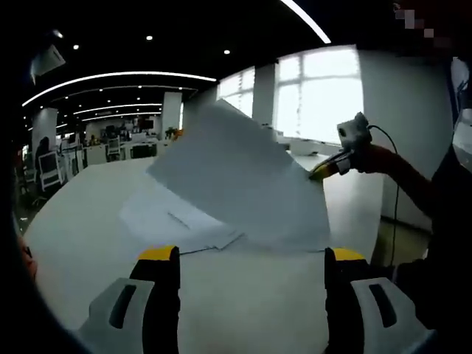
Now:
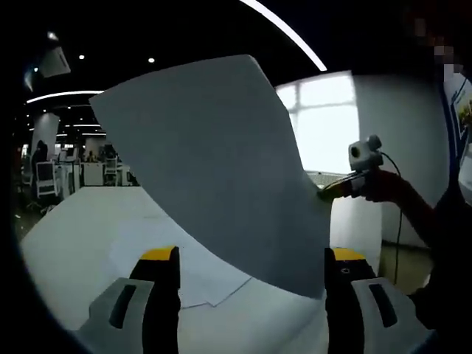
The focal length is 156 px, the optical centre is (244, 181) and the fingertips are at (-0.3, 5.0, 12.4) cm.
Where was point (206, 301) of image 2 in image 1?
[209, 247]
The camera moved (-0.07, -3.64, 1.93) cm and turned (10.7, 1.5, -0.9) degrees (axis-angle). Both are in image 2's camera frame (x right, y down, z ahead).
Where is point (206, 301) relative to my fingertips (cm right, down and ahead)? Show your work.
In image 1: (209, 247)
Lens distortion: too large to triangulate
Estimated depth ≈ 15.3 cm
Right of the camera ≈ -4.9 cm
Down from the camera ≈ 15.5 cm
From the fingertips = (right, down, depth) − fingertips = (-4.9, 15.5, 15.3) − (-0.3, 5.0, 12.4) = (-4.6, 10.5, 2.9) cm
Is that point where the fingertips would close? no
